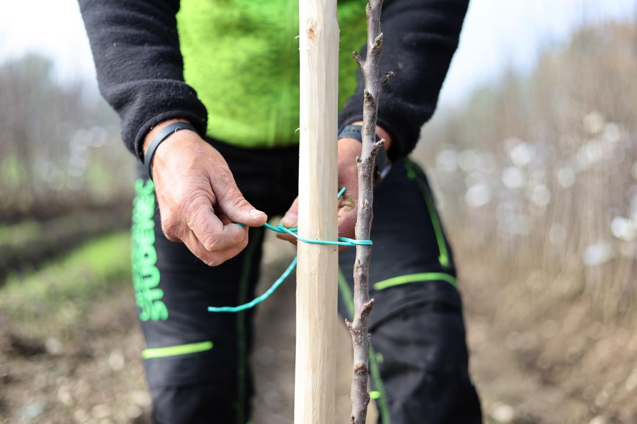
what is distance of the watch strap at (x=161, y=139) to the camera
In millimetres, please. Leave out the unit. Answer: 987
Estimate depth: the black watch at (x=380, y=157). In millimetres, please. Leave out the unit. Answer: 1054
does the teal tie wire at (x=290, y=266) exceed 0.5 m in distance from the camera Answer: yes
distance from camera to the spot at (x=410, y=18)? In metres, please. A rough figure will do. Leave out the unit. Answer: 1.13
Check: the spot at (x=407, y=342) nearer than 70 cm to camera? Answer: no
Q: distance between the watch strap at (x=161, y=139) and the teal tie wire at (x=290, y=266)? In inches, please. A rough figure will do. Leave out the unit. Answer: 8
